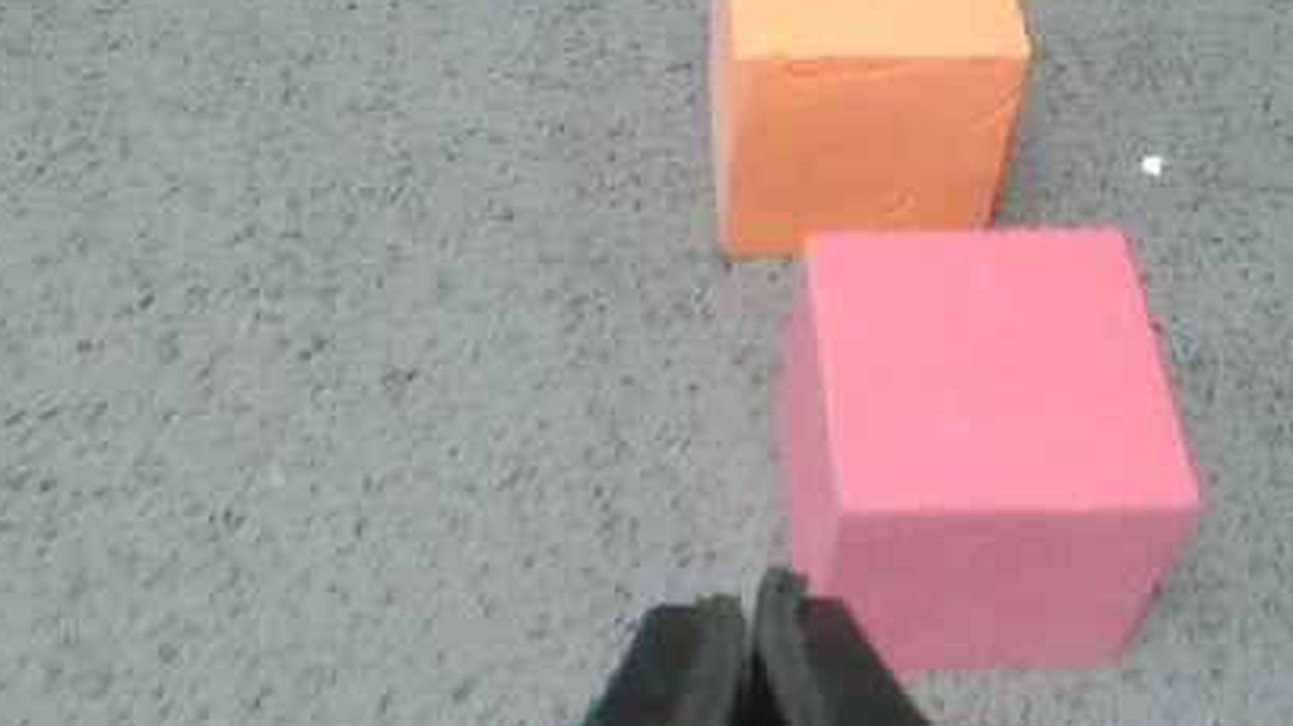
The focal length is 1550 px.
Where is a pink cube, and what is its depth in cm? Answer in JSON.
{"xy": [990, 492], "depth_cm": 25.0}
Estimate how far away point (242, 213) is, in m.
0.354
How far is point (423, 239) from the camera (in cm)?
35.2
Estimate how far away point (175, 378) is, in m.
0.326
